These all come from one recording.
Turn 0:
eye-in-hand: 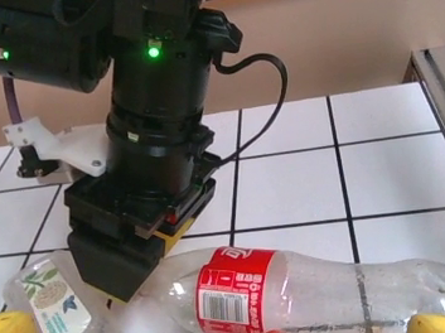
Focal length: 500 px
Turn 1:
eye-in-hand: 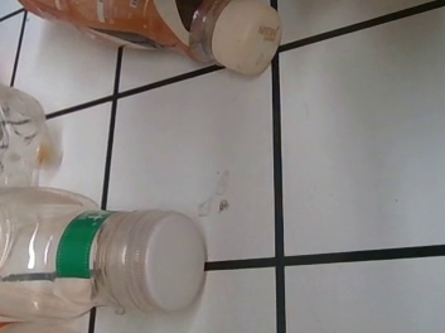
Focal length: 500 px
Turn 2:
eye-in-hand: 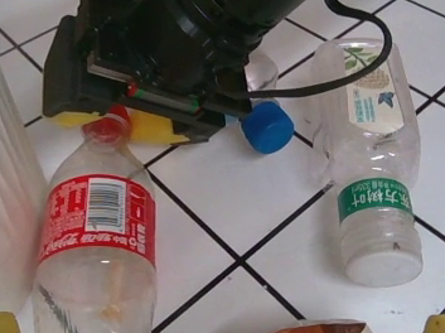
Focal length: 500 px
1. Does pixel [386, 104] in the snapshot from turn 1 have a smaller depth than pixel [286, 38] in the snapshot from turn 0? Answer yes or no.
yes
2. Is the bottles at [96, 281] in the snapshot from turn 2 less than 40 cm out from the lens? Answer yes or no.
yes
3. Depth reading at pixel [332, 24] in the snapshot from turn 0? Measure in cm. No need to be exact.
58
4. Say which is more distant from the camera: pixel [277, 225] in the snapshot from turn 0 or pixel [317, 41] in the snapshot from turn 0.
pixel [317, 41] in the snapshot from turn 0
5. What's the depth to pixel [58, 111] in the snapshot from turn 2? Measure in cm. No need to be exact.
27
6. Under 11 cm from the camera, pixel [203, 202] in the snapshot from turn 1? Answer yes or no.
no
